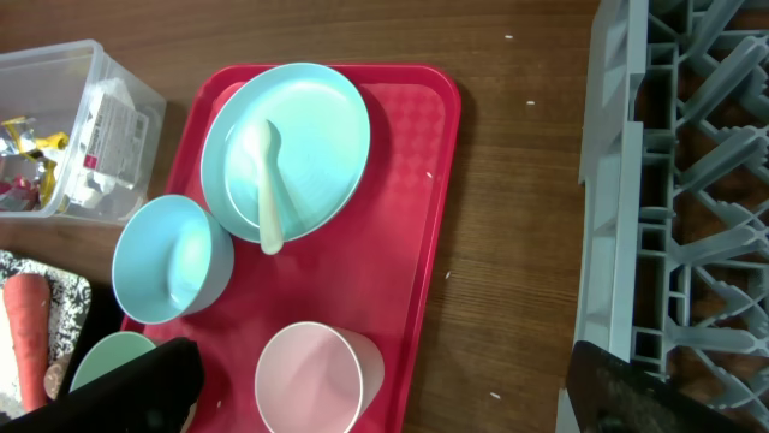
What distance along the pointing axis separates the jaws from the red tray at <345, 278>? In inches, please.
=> 8.6 inches
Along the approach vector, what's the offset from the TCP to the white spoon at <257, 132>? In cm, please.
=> 33.1 centimeters
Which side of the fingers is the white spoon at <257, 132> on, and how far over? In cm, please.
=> 13.0 centimeters left
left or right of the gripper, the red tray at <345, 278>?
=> Left
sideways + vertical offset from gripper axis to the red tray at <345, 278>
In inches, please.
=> 1.3 inches left and 4.8 inches down
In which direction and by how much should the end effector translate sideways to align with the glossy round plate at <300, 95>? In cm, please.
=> 8.5 centimeters left
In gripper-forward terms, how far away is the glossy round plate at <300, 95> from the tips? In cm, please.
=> 34.6 centimeters
